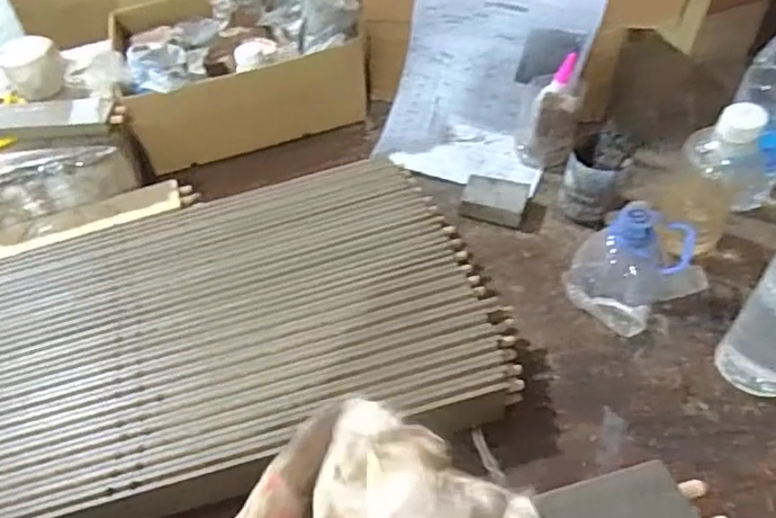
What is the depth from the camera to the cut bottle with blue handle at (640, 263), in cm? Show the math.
Opposite edges: (588, 314), (688, 224)
Physical size across the line of sight ~ 12.8 cm
Apparent size = sqrt((688 - 588)**2 + (314 - 224)**2) = 135 px
Focal length ~ 630 px
Depth = focal length * physical size / apparent size = 630 * 12.8 / 135 = 59.7 cm
